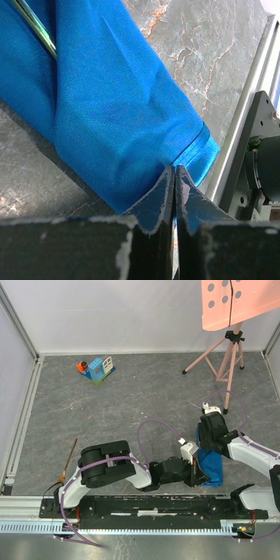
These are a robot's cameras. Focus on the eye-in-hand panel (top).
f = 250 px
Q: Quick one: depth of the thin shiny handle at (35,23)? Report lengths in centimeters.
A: About 11.3 cm.
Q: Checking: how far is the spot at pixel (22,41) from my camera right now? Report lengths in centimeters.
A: Around 11.2 cm.
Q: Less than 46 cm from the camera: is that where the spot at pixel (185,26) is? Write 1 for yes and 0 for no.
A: 1
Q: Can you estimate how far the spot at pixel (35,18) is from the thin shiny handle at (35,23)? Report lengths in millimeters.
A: roughly 2 mm
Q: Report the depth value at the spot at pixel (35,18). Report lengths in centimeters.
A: Roughly 11.3 cm from the viewpoint.
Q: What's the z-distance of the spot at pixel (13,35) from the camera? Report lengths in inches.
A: Somewhere near 4.4 in.
